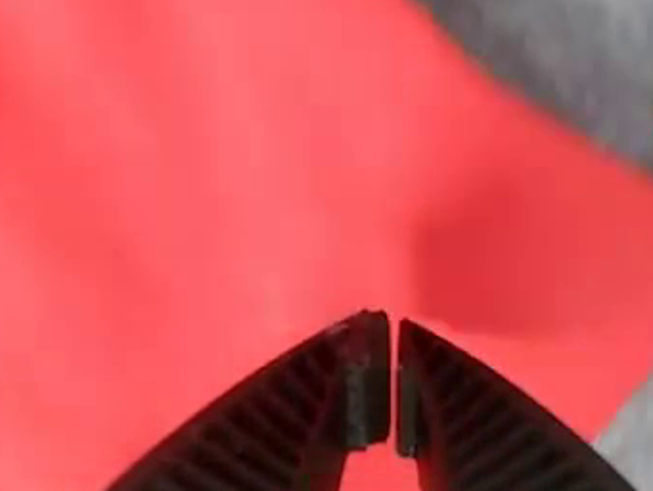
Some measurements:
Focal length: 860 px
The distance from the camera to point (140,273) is 163 millimetres.
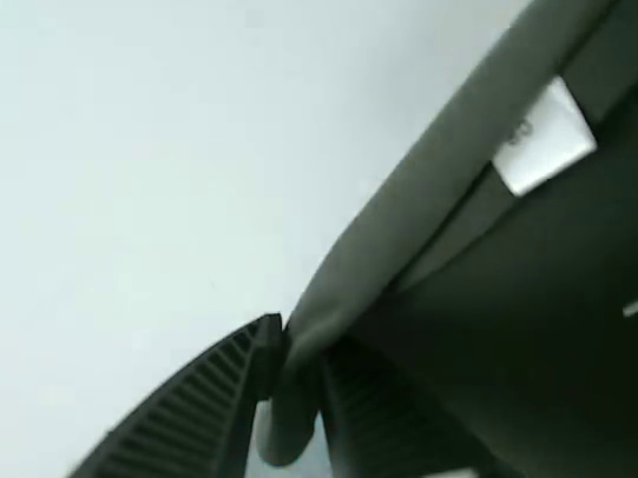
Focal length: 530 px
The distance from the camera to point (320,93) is 322 millimetres.
